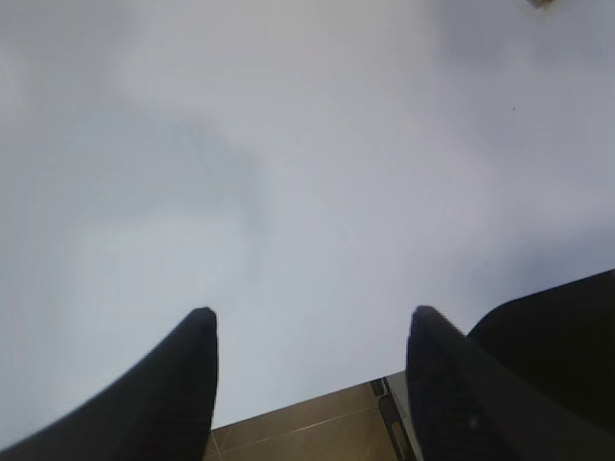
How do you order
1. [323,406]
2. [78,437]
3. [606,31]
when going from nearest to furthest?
[78,437] < [606,31] < [323,406]

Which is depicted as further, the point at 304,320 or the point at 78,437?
the point at 304,320

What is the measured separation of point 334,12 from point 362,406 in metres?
0.93

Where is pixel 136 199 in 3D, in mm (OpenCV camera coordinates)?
(-115, -21, 334)

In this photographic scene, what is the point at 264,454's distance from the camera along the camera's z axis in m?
1.10

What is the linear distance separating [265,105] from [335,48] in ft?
0.19

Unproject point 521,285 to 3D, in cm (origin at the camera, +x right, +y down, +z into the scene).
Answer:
(14.3, 3.7, 33.7)

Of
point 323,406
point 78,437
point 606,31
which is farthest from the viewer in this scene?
point 323,406

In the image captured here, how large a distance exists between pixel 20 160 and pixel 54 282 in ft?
0.28

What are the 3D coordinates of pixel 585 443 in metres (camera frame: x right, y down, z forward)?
(0.037, 0.028, 0.068)

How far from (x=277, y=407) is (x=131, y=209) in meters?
0.17

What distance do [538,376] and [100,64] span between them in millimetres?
360

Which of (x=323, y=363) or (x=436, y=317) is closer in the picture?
(x=436, y=317)

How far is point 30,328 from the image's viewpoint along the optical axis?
1.139 ft

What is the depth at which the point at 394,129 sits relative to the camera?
0.33 m

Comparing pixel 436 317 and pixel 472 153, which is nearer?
pixel 436 317

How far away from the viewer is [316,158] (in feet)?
1.08

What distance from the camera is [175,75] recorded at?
323mm

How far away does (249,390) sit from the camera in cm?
35.0

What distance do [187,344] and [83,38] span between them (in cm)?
29.6

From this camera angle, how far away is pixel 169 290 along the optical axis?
342mm

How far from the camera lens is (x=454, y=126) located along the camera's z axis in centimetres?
32.4

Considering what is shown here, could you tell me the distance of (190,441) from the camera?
9.7cm
